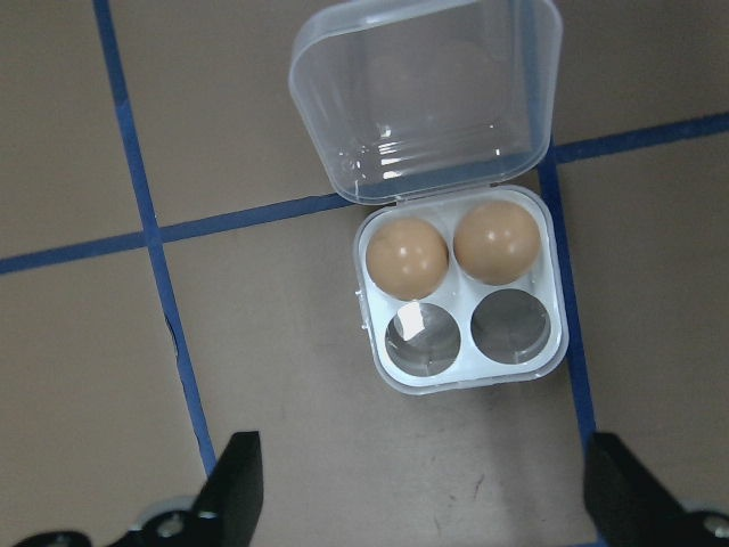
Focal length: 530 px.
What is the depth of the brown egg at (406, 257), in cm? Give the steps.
Actual size ≈ 3.9 cm
Edges: (378, 229), (436, 287)
Size in pixels = √((436 - 378)² + (287 - 229)²) = 82 px
Depth = focal length · actual size / size in pixels = 530 · 3.9 / 82 = 25.2 cm
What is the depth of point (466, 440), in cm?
31.8
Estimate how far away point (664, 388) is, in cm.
29.7
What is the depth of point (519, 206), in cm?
25.0
